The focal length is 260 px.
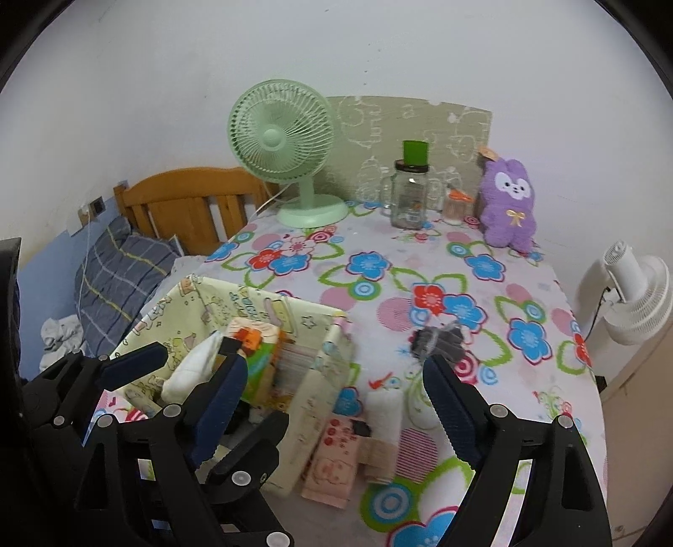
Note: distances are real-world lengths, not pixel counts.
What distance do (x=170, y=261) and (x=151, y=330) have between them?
30.25 inches

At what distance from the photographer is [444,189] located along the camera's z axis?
0.583m

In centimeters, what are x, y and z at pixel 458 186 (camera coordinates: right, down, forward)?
(31.4, -25.8, 56.5)

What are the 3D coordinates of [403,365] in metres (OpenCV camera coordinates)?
(0.080, 0.090, 0.284)

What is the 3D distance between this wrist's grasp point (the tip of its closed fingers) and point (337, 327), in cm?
7.8

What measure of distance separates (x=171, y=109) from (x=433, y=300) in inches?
39.47

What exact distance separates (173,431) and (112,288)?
1.026m

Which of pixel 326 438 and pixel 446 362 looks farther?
pixel 326 438

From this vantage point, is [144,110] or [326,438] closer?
[326,438]

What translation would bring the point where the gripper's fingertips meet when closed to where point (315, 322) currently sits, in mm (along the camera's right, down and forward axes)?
(-18, -6, 103)

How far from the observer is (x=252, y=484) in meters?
0.070

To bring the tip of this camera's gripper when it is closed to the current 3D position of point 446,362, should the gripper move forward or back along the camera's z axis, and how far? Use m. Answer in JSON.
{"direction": "back", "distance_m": 0.026}

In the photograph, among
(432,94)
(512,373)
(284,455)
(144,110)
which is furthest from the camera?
(144,110)

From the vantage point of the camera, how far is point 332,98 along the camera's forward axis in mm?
517

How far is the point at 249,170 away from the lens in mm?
486

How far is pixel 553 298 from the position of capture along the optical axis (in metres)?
0.342

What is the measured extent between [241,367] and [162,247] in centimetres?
101.8

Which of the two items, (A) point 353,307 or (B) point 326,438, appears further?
(A) point 353,307

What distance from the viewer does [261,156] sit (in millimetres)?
434

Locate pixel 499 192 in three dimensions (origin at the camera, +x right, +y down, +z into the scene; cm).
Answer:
(35.5, -20.6, 44.6)

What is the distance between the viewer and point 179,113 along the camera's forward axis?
62.0 cm

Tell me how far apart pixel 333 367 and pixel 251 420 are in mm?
95

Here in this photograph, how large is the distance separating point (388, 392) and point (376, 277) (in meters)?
0.216

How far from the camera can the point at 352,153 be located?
60.2 cm

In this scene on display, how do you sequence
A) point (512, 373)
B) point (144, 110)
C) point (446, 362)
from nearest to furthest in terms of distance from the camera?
point (446, 362) → point (512, 373) → point (144, 110)

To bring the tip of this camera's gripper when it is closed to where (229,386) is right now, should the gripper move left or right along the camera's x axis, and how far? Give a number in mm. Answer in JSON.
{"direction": "left", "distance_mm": 44}

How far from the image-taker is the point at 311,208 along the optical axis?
596 millimetres
